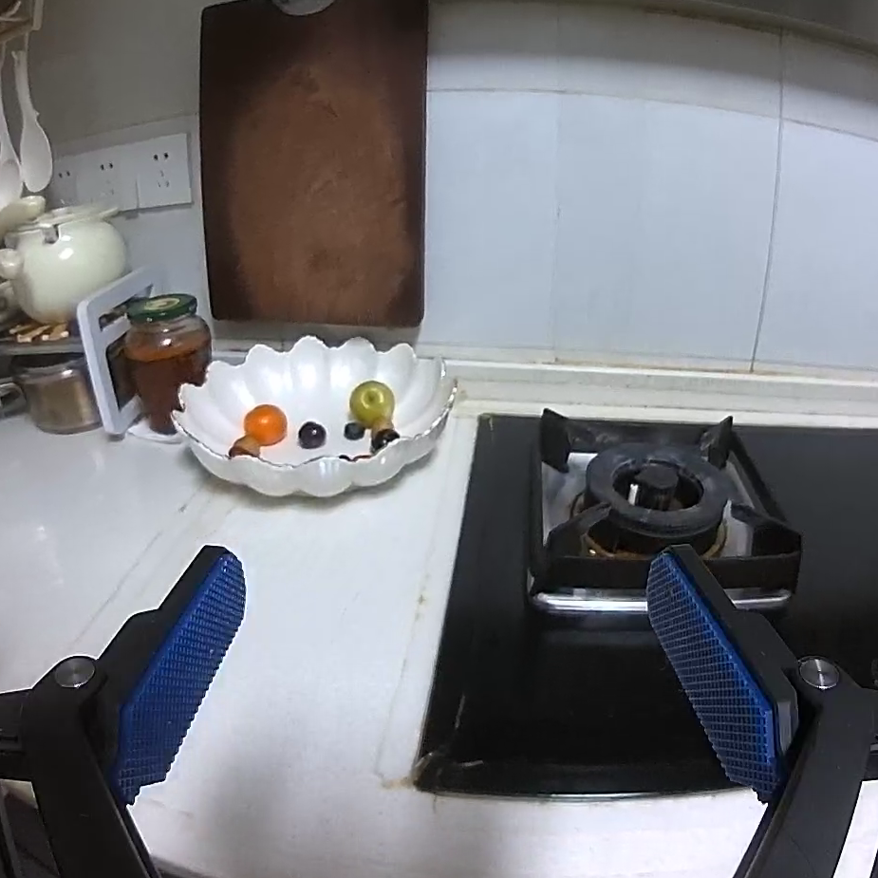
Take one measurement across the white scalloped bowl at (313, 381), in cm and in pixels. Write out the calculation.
Real size ≈ 27.3 cm
Edge pixels: (174, 413), (446, 419)
Apparent size = √((446 - 174)² + (419 - 413)²) = 272 px
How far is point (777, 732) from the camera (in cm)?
6.1
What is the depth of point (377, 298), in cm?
64.7
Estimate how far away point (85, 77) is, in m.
0.59
